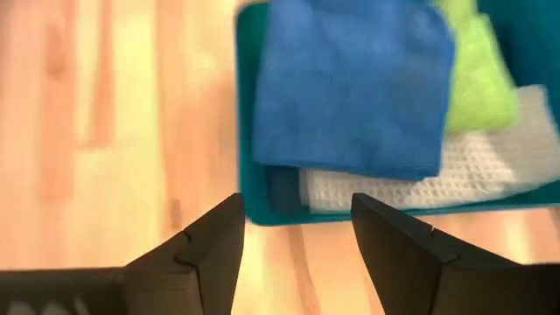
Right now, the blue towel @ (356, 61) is 0.15 m from the gripper tips.
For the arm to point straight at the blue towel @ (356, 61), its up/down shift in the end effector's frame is 0.05 m up.
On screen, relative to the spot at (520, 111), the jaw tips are lower.
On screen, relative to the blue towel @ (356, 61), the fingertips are lower.
